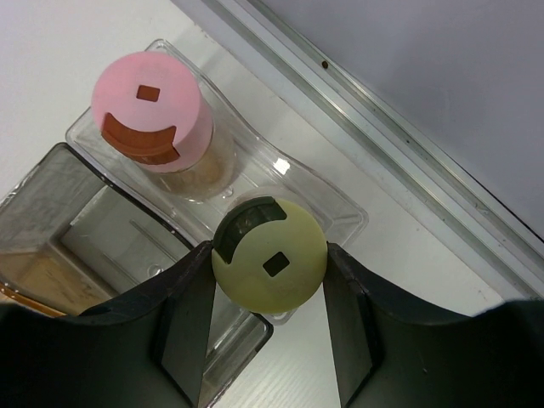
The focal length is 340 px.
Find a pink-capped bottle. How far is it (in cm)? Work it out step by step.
Position in the image: (151, 112)
Opposite edges: (123, 154), (205, 102)
Span in pixels = √((205 - 123)² + (154 - 102)²) = 97 px
Real span ≈ 4.1 cm
Distance from the camera = focal length × real span / span in pixels = 340 × 4.1 / 97 = 14.4 cm
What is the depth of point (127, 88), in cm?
14.0
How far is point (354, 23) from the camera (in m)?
0.247
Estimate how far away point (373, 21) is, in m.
0.232
